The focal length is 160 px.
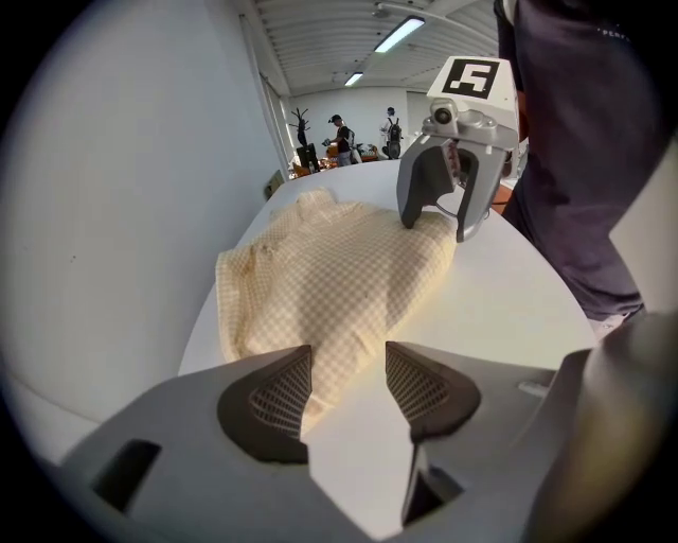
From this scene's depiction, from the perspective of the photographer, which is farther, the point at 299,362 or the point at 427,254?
the point at 427,254

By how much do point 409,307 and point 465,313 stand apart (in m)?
0.077

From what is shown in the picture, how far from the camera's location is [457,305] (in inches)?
5.96

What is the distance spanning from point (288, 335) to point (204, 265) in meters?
0.353

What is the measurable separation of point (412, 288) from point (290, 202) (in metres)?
0.434

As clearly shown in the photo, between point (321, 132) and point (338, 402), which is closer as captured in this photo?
point (338, 402)

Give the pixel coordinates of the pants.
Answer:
[327, 269]

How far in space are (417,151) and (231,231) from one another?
1.803 feet

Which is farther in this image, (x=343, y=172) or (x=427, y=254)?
(x=343, y=172)

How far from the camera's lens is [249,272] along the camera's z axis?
234mm

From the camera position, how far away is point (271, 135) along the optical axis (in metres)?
1.158

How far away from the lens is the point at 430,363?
76 millimetres

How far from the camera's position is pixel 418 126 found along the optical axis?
3.592 meters

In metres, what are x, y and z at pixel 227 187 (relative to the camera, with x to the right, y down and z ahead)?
(-0.414, -0.291, 0.463)

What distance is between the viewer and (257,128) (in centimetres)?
83.8

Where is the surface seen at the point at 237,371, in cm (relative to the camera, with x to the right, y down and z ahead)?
(-5.1, 5.0, 6.1)

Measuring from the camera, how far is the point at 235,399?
4.2cm

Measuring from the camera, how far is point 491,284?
0.155 m
